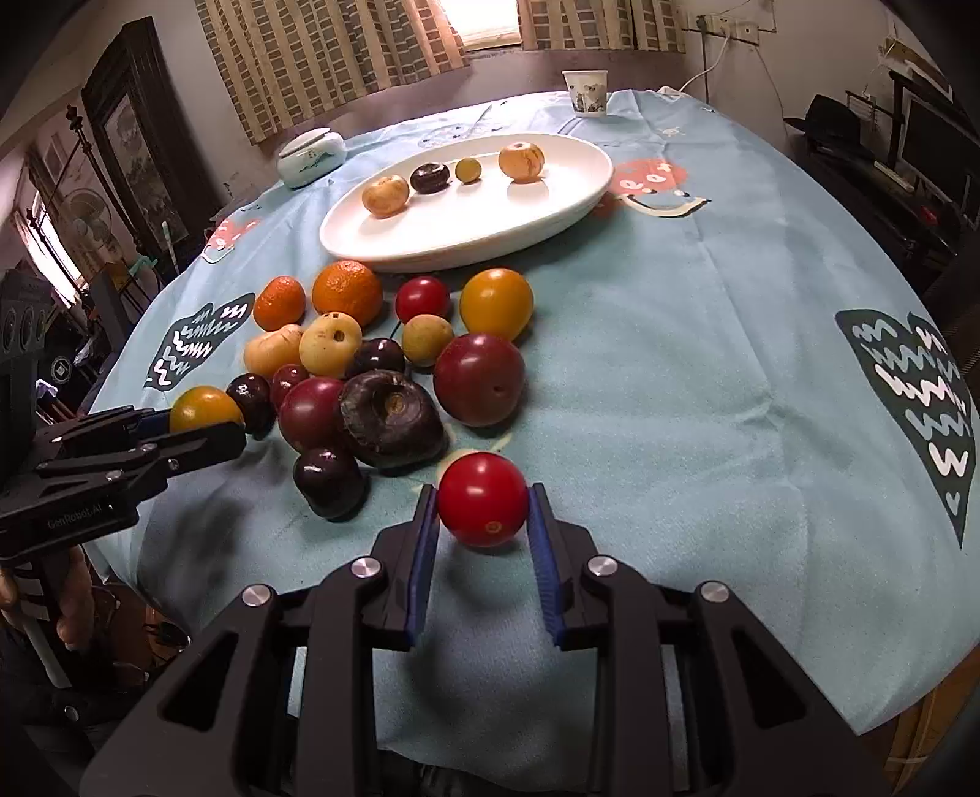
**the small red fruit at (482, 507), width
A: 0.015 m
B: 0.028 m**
B

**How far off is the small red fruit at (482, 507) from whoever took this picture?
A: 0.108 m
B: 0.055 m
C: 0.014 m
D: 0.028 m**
A

